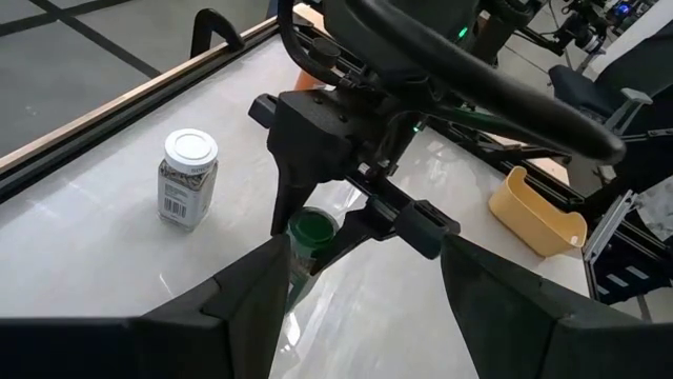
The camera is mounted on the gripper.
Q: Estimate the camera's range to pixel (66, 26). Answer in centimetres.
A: 168.1
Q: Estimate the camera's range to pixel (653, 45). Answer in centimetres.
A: 259.0
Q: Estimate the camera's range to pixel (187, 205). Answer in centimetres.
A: 33.4
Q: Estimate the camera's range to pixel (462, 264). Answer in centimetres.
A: 9.1
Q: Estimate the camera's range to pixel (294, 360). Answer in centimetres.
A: 33.3
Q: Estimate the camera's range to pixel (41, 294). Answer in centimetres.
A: 28.6
